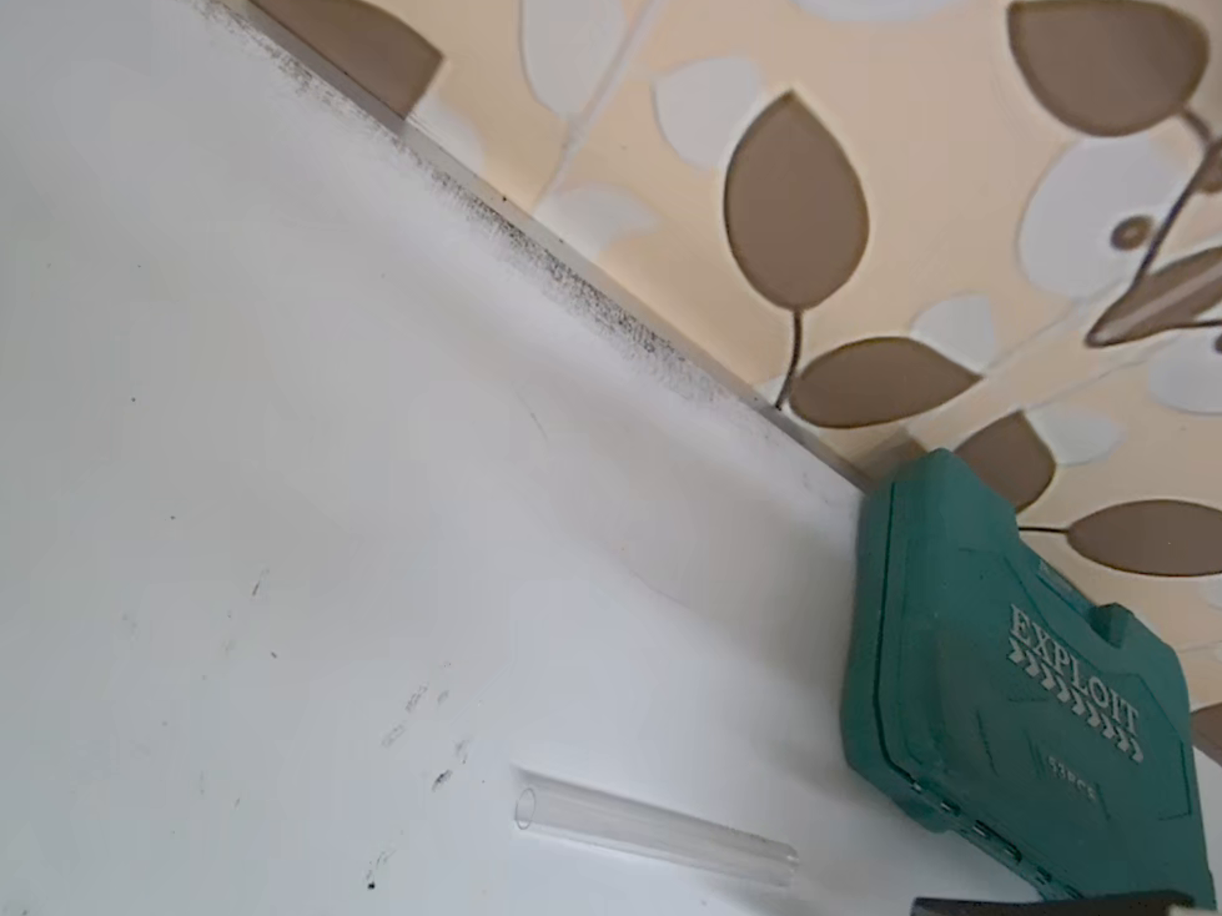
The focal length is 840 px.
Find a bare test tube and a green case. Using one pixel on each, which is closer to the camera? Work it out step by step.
Bare test tube: pixel (571, 811), depth ~ 34.0 cm
Green case: pixel (1012, 698), depth ~ 43.1 cm
Depths: 34.0 < 43.1
Closer: bare test tube
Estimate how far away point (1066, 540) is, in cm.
56.0
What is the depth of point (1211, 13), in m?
0.33
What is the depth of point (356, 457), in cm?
34.7
